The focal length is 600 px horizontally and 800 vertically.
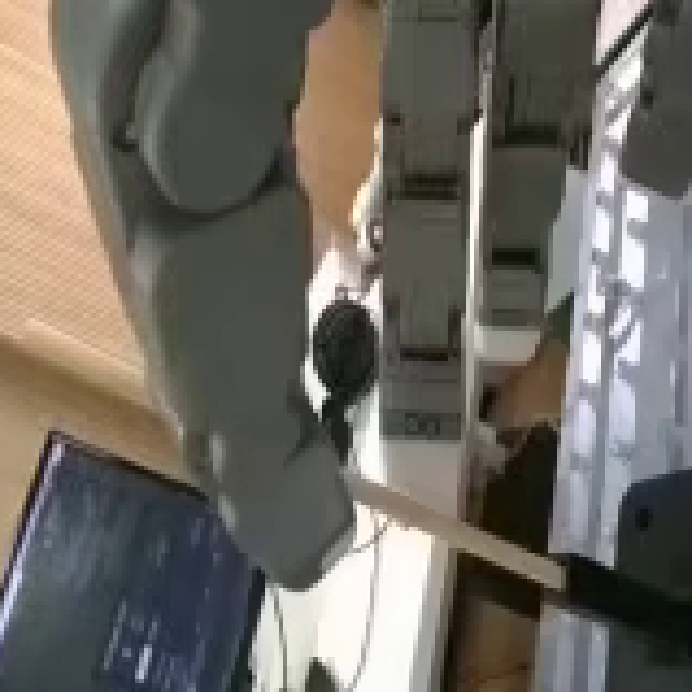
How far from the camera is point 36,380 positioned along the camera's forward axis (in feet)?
8.321

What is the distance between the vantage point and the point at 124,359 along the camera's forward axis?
94.49 inches

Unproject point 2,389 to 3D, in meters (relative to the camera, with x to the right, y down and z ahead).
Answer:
(-1.377, 0.132, 2.497)

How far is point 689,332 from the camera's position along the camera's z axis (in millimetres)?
203

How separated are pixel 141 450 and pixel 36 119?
1.106 meters

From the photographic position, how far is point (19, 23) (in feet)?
8.682

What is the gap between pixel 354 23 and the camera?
3.317 m

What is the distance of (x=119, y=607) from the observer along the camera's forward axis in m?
0.804

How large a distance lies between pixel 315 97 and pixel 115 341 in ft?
4.530

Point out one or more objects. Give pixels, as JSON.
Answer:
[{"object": "thin wooden chopstick", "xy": [472, 537]}]

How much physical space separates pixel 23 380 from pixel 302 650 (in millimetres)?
2092

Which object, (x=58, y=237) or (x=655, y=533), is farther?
(x=58, y=237)

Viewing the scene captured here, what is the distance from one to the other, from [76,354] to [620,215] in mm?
2396

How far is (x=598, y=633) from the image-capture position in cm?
21.2

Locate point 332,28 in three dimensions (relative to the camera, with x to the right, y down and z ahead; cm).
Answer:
(-6.9, -131.2, 326.6)

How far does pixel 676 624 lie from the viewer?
0.495 ft

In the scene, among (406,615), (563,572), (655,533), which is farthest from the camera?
(406,615)

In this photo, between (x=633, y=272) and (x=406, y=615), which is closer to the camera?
(x=633, y=272)
